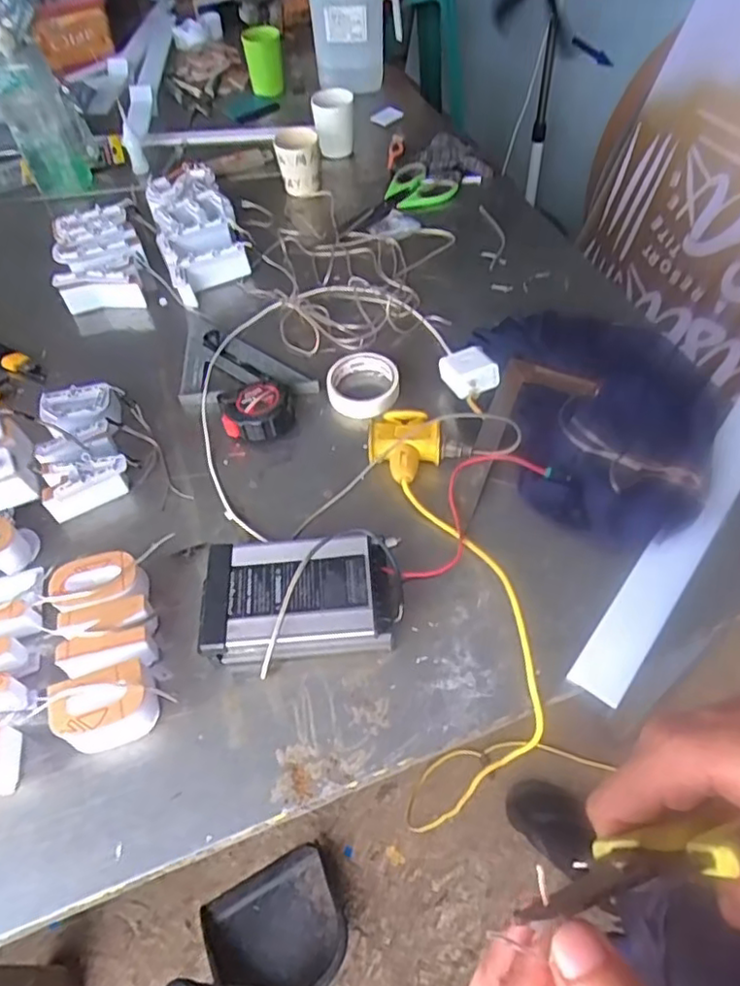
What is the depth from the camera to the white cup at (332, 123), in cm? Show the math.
Edges: (333, 87), (333, 160)
Physical span parallel to the image plane: about 13.8 cm
Apparent span = 160 - 87 = 73 px
Focal length: about 660 px
Distance from the camera = focal length * physical span / apparent span = 660 * 13.8 / 73 = 124.8 cm
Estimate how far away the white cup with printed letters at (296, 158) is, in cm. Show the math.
Edges: (293, 127), (302, 198)
Physical span parallel to the image plane: about 12.6 cm
Apparent span = sqrt((302 - 293)^2 + (198 - 127)^2) = 72 px
Distance from the camera = focal length * physical span / apparent span = 660 * 12.6 / 72 = 115.5 cm
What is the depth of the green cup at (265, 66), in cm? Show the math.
Edges: (261, 24), (266, 99)
Physical span parallel to the image plane: about 16.6 cm
Apparent span = sqrt((266 - 261)^2 + (99 - 24)^2) = 75 px
Distance from the camera = focal length * physical span / apparent span = 660 * 16.6 / 75 = 146.1 cm
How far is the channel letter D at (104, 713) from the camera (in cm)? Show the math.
Edges: (49, 729), (158, 696)
Physical span parallel to the image plane: about 10.4 cm
Apparent span = sqrt((158 - 49)^2 + (729 - 696)^2) = 114 px
Distance from the camera = focal length * physical span / apparent span = 660 * 10.4 / 114 = 60.2 cm
